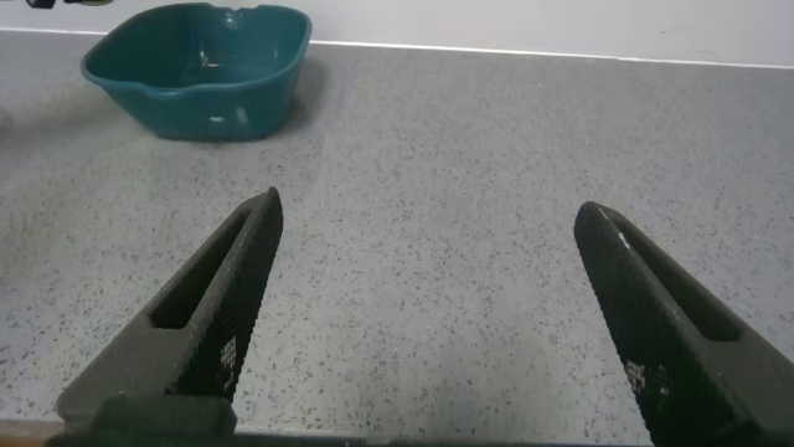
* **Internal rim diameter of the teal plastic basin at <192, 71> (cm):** 21.1 centimetres
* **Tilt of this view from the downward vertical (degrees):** 44°
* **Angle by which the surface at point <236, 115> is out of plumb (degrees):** 20°
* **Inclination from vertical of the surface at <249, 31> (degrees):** 12°
